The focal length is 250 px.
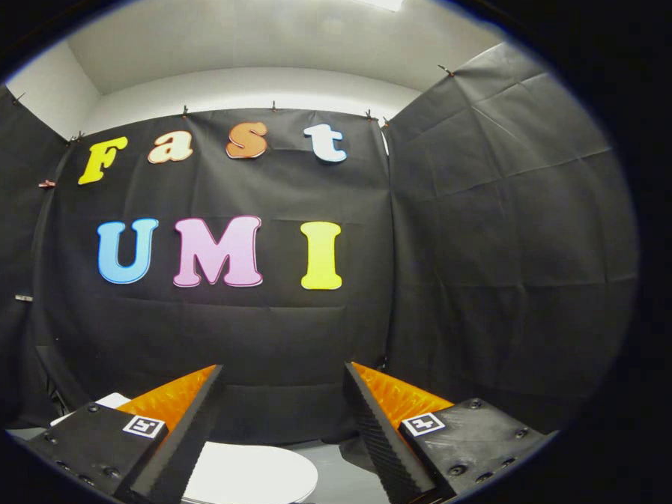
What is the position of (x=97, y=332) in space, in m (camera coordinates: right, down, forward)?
(-1.037, 0.405, 0.643)

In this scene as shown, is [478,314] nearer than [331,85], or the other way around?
[478,314]

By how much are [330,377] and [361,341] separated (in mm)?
218

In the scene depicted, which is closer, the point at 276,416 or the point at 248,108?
the point at 276,416

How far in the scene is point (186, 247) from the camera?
858mm

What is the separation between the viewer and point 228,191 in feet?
3.175

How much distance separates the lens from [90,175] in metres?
0.782

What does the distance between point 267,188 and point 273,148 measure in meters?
0.266

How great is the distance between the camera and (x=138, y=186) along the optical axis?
863mm

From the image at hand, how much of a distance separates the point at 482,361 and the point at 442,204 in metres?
0.663

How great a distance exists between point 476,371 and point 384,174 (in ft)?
3.422

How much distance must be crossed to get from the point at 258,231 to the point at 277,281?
24.6 cm

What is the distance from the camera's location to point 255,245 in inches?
36.83

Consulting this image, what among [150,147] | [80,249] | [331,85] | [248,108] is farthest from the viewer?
[331,85]

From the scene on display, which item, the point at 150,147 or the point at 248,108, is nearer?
the point at 150,147

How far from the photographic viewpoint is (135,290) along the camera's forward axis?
75.3 centimetres

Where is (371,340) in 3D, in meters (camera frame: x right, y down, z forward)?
(0.167, 0.433, 1.000)

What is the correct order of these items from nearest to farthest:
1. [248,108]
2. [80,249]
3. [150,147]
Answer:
[80,249] < [150,147] < [248,108]

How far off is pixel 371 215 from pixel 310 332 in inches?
25.04

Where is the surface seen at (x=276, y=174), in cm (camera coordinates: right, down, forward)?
(-25.9, -40.9, 104.9)

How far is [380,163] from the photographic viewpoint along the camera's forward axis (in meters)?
1.155

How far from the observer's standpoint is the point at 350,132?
118.0 cm

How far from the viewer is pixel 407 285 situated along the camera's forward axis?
1.022m
